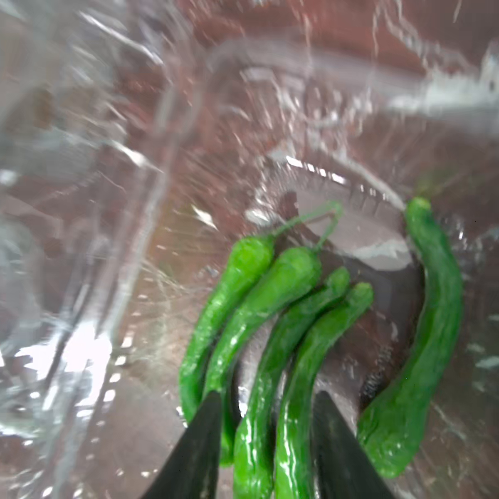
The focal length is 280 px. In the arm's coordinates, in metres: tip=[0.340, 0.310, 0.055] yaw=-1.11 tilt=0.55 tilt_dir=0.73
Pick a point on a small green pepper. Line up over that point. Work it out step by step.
Small green pepper: at (292, 444)
Spot straight below the gripper: (276, 377)
Gap right in the picture ≈ 0.008 m
Gap up in the picture ≈ -0.022 m
Picture right, in the arm's axes = (cos(yaw), sin(yaw)) = (cos(-1.11), sin(-1.11)) = (0.445, -0.896)
Picture up, in the arm's axes = (-sin(yaw), cos(yaw)) = (0.896, 0.445)
Move = gap right × picture right + gap up × picture up = 0.008 × (0.445, -0.896) + (-0.022) × (0.896, 0.445) = (-0.016, -0.017) m
Target = tip + move = (0.340, 0.310) + (-0.016, -0.017) = (0.324, 0.293) m
Length of the move = √((-0.016)² + (-0.017)²) = 0.023 m
Lined up before moving (within 0.02 m)? 0.023 ≥ 0.02, so no
